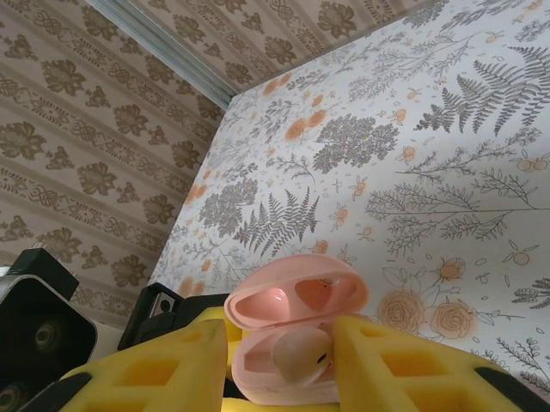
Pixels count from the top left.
- Numbering the items starting from the image's right edge, which gets number 1, the earbud located at x=302, y=352 or the orange flower located at x=400, y=311?
- the orange flower
- A vertical partition drawn in the image halfway between the earbud located at x=302, y=352 and the orange flower located at x=400, y=311 splits the picture in two. Which part holds the earbud located at x=302, y=352: left or right?
- left
